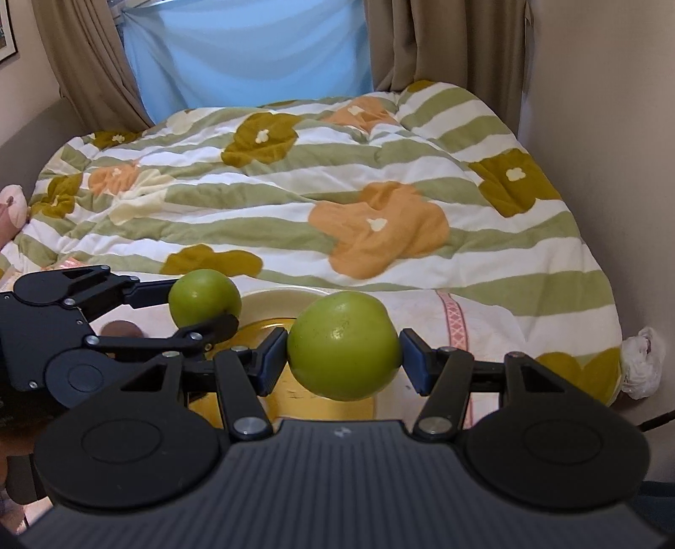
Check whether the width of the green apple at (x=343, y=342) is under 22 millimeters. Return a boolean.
false
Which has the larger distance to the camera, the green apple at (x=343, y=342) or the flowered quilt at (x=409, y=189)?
the flowered quilt
